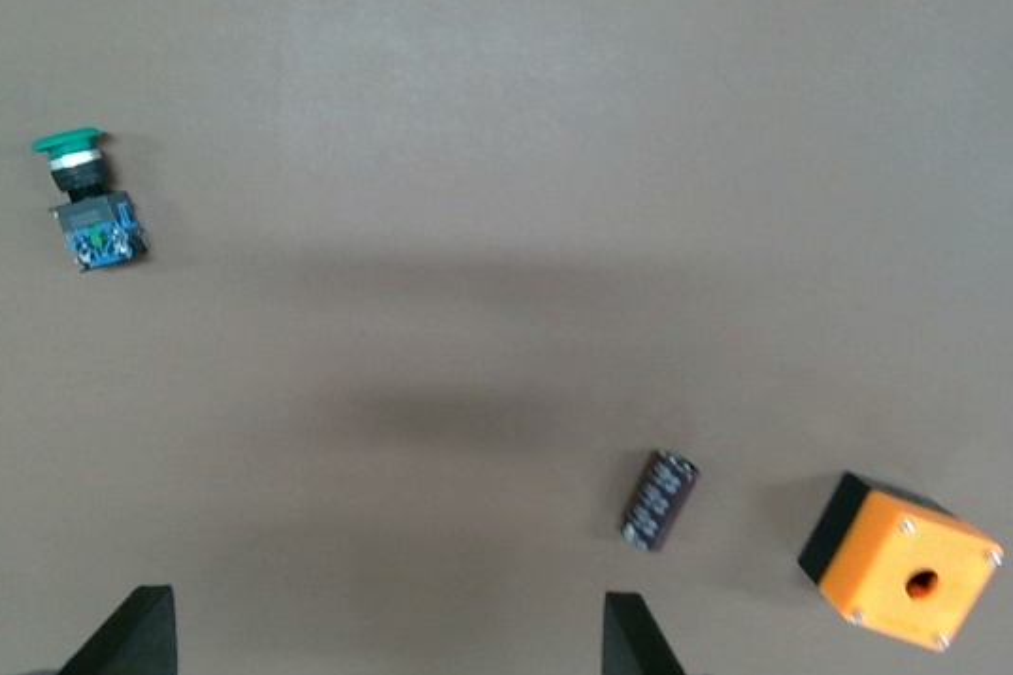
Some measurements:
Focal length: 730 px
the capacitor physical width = 3.2 cm.
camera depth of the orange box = 44.8 cm.
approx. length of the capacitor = 6.8 cm.
